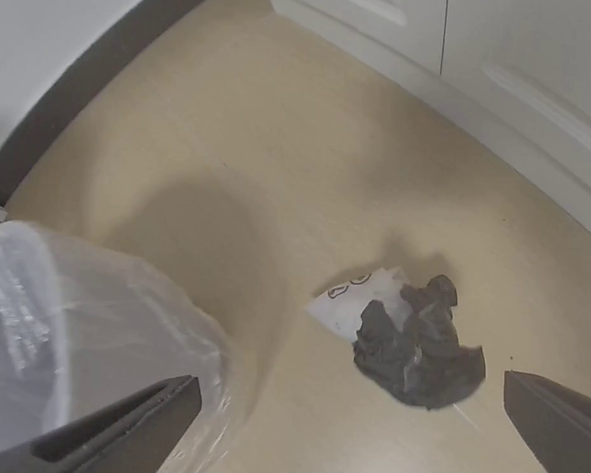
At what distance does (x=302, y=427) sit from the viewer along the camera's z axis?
1.149 feet

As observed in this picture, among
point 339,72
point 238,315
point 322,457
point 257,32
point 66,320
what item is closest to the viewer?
point 66,320

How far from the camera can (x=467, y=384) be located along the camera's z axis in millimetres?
186

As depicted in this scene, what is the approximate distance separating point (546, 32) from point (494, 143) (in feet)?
0.63

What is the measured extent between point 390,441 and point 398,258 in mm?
207

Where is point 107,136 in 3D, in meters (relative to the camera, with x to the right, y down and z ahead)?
(-0.374, -0.190, 0.599)

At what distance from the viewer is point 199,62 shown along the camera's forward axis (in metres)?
0.58

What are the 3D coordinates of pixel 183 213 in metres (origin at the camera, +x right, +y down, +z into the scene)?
(-0.167, -0.033, 0.485)

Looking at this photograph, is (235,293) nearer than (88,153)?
Yes

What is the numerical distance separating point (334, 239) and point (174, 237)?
0.775 feet

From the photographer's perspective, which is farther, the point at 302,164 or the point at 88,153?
the point at 88,153

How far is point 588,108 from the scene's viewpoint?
18.7 cm

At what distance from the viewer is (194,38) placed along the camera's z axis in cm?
61.5

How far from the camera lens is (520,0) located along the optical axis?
170 millimetres

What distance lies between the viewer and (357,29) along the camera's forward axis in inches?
15.83

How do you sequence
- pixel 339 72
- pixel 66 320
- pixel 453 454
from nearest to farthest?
pixel 66 320
pixel 453 454
pixel 339 72

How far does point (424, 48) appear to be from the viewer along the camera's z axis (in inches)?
12.14

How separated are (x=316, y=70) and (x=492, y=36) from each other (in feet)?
1.04

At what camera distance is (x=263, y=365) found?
386mm

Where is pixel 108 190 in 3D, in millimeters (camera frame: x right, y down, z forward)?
(-332, -77, 551)

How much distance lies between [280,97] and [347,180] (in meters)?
0.19

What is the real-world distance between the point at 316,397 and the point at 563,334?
0.29 metres

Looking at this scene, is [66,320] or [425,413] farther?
[425,413]
